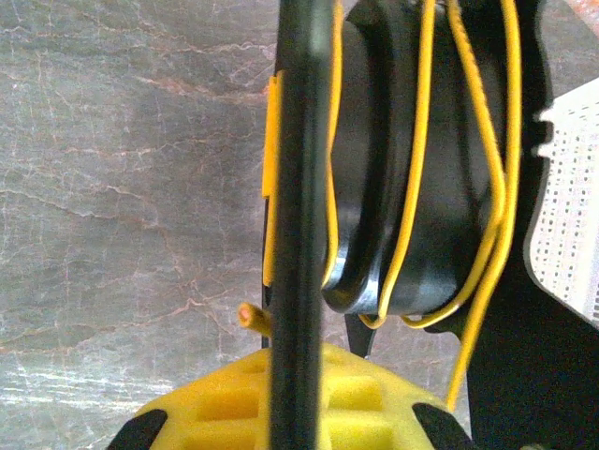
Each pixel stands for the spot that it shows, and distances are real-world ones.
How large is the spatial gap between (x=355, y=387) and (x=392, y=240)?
0.05m

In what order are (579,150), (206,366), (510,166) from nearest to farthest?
(510,166), (206,366), (579,150)

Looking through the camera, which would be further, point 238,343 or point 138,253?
point 238,343

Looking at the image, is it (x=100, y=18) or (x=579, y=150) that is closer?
(x=100, y=18)

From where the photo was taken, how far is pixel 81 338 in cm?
25.6

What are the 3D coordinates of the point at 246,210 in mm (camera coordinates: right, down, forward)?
(-39, -12, 299)

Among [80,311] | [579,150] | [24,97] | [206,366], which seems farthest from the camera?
[579,150]

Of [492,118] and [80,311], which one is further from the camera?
[80,311]

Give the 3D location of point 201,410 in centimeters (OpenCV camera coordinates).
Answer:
(-1.6, 3.1, 6.1)

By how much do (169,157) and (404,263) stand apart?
0.21m

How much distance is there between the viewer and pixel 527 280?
0.10m

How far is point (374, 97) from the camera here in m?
0.10

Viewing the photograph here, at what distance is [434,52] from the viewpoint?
0.321ft

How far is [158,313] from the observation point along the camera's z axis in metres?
0.28

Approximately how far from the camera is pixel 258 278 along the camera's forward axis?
1.016 ft

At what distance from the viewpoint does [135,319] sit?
270mm

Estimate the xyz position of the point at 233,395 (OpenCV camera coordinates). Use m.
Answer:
(-0.011, 0.029, 0.064)

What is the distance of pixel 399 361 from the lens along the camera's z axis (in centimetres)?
38.9

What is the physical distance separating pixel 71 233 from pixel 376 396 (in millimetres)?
248

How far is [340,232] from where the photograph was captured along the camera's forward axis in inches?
4.06

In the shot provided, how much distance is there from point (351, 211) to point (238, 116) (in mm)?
213

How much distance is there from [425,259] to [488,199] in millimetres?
25

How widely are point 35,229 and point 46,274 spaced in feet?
0.10
